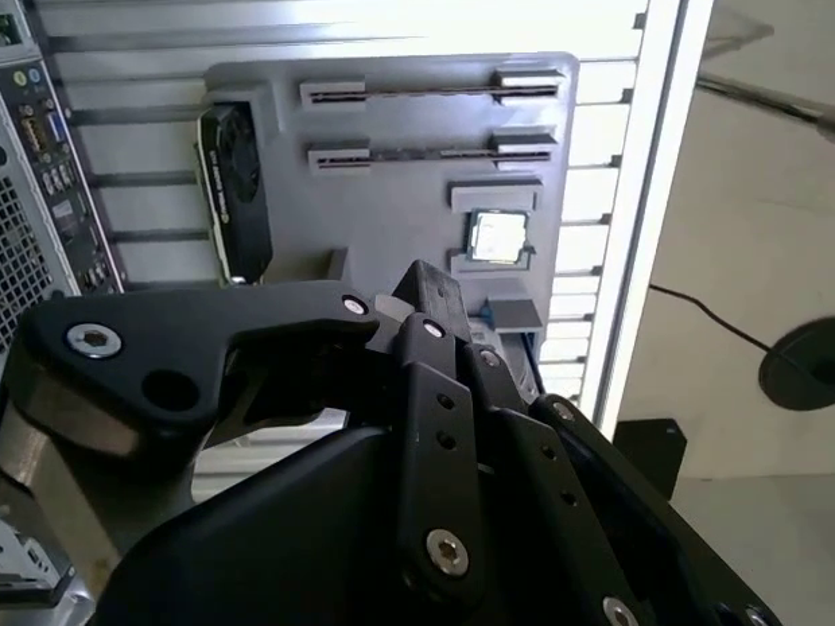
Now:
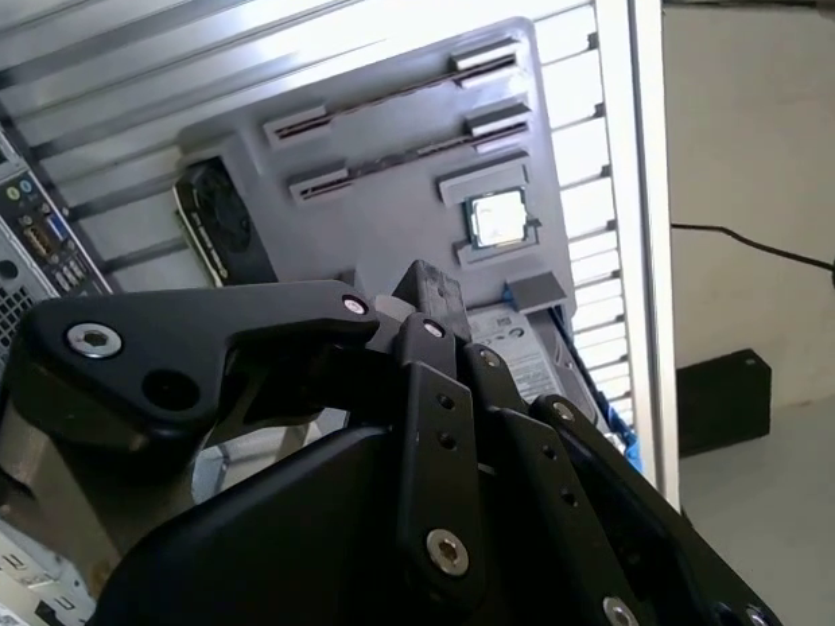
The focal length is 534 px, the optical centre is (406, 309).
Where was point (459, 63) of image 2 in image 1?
[504, 80]
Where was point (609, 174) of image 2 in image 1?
[607, 222]
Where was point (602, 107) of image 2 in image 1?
[619, 158]
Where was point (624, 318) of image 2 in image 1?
[585, 360]
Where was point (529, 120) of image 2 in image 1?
[553, 152]
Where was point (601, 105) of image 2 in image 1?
[618, 157]
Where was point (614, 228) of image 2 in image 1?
[599, 273]
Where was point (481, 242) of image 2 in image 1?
[475, 255]
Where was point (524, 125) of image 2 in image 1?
[546, 156]
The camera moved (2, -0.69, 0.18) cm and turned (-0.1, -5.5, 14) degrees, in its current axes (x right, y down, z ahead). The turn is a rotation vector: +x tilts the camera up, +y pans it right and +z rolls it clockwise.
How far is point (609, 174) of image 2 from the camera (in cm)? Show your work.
Same point in image 1: (607, 222)
Lens distortion: small
Without the rotation = (607, 222) rotated by (0.1, 5.5, -14) degrees = (639, 163)
Disparity in x = 639 - 609 = 30 px
Pixels from centre = 639 - 406 = 233 px
Depth = (focal length * move right - pixels from centre * move ahead) / disparity = (534 * 2 - 233 * 0.18) / 30 = (1068 - 41.94) / 30 = 1026.06 / 30 = 34.2 cm
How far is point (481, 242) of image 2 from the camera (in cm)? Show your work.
Same point in image 1: (475, 255)
Lens distortion: small
Without the rotation = (475, 255) rotated by (0.1, 5.5, -14) degrees = (512, 232)
Disparity in x = 512 - 481 = 31 px
Pixels from centre = 512 - 406 = 106 px
Depth = (focal length * move right - pixels from centre * move ahead) / disparity = (534 * 2 - 106 * 0.18) / 31 = (1068 - 19.08) / 31 = 1048.92 / 31 = 33.8 cm
